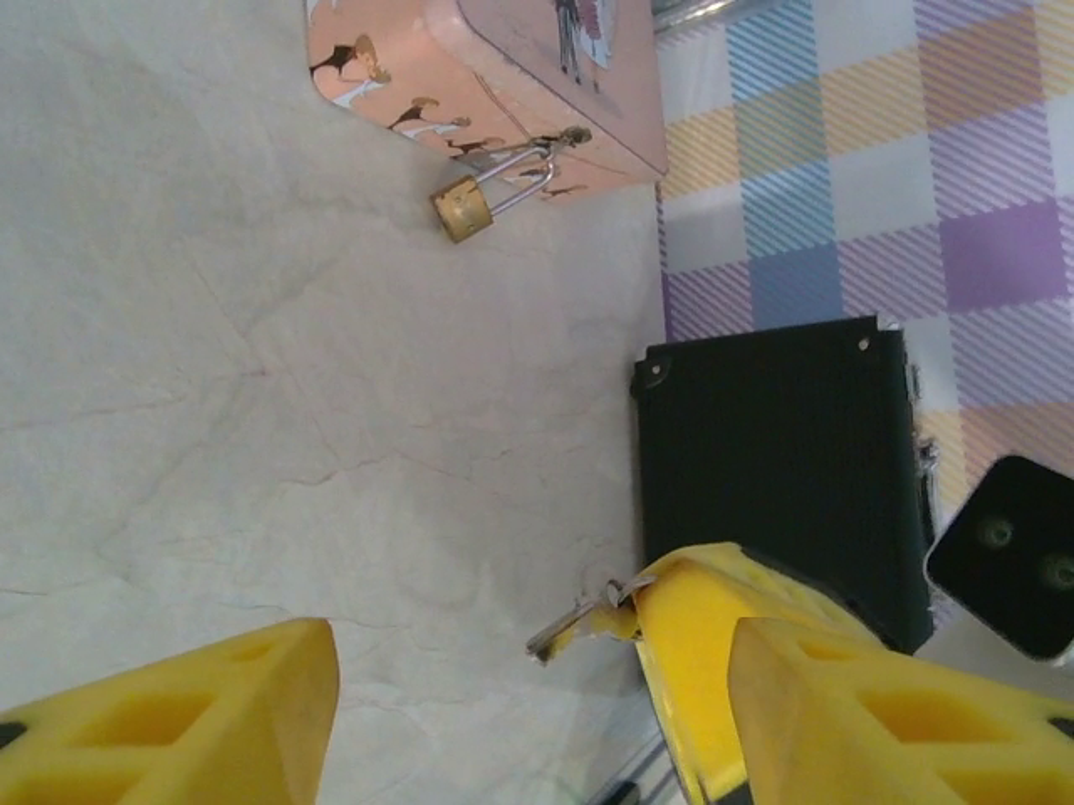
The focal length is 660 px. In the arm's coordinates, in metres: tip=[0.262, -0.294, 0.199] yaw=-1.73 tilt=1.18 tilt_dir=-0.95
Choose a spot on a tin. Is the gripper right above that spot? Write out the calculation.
Tin: pixel (505, 66)
Where the gripper would land: left of the image
Gap right in the image ≈ 0.118 m
Gap up in the image ≈ 0.229 m
Image right, in the arm's axes = (cos(yaw), sin(yaw)) = (cos(-1.73), sin(-1.73)) = (-0.159, -0.987)
Image up, in the arm's axes = (-sin(yaw), cos(yaw)) = (0.987, -0.159)
Move = gap right × image right + gap up × image up = 0.118 × (-0.159, -0.987) + 0.229 × (0.987, -0.159) = (0.207, -0.153) m
Target = tip + move = (0.262, -0.294) + (0.207, -0.153) = (0.469, -0.447) m
Distance to move = √(0.207² + (-0.153)²) = 0.257 m
Lined up (within 0.02 m)? 0.257 ≥ 0.02, so no
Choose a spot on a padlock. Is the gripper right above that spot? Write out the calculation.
Padlock: pixel (462, 207)
Where the gripper would land: left of the image
Gap right in the image ≈ 0.174 m
Gap up in the image ≈ 0.207 m
Image right, in the arm's axes = (cos(yaw), sin(yaw)) = (cos(-1.73), sin(-1.73)) = (-0.159, -0.987)
Image up, in the arm's axes = (-sin(yaw), cos(yaw)) = (0.987, -0.159)
Move = gap right × image right + gap up × image up = 0.174 × (-0.159, -0.987) + 0.207 × (0.987, -0.159) = (0.177, -0.205) m
Target = tip + move = (0.262, -0.294) + (0.177, -0.205) = (0.439, -0.499) m
Distance to move = √(0.177² + (-0.205)²) = 0.271 m
Lined up (within 0.02 m)? 0.271 ≥ 0.02, so no
